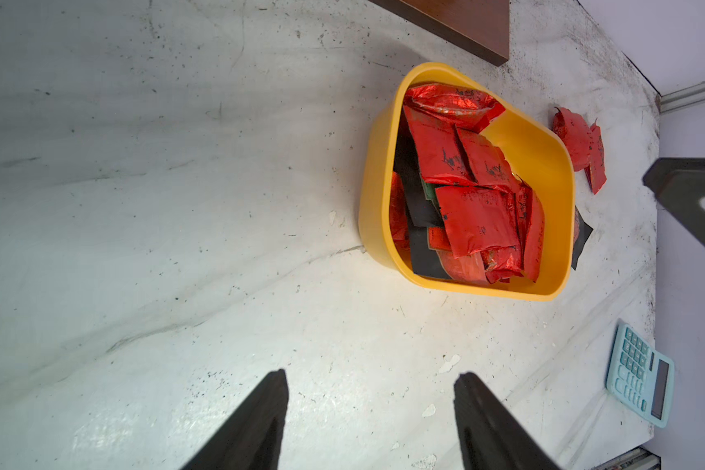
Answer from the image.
What's the lateral misalignment of the red tea bag @ <475, 213> relative to the jaws? Tell me briefly. Approximately 8.3 cm right.
depth from camera for the red tea bag @ <475, 213>
Tell me briefly. Roughly 22.7 cm.
